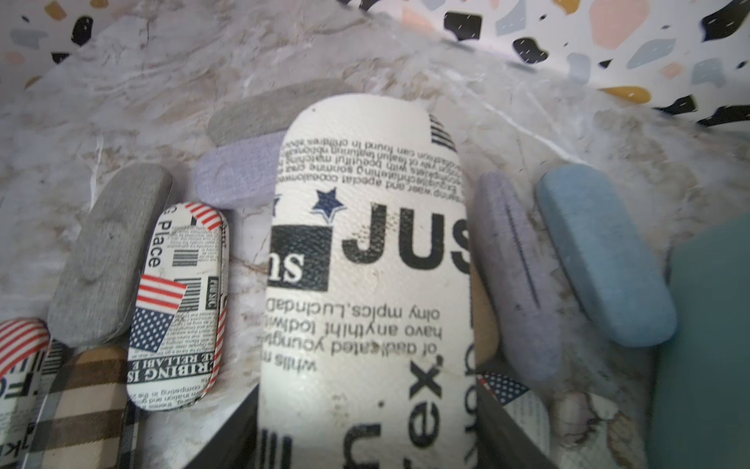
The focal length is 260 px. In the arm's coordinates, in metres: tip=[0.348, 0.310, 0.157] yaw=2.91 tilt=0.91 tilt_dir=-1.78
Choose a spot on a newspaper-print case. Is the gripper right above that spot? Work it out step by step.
Newspaper-print case: pixel (181, 301)
Spot straight below the gripper: (371, 383)
Offset right in the image ≈ -0.160 m
Offset up in the image ≈ 0.048 m
Image right, in the arm's axes = (cos(yaw), sin(yaw)) = (cos(2.91), sin(2.91)) = (-0.973, 0.230)
Image up, in the arm's axes = (-sin(yaw), cos(yaw)) = (-0.230, -0.973)
Move = offset right · image right + offset up · image up = -0.160 · (-0.973, 0.230) + 0.048 · (-0.230, -0.973) = (0.145, -0.084) m
Goal = tip + move = (0.348, 0.310) + (0.145, -0.084) = (0.493, 0.226) m
Distance to move = √(0.145² + (-0.084)²) = 0.168 m
Lined up (within 0.02 m)? 0.168 ≥ 0.02, so no
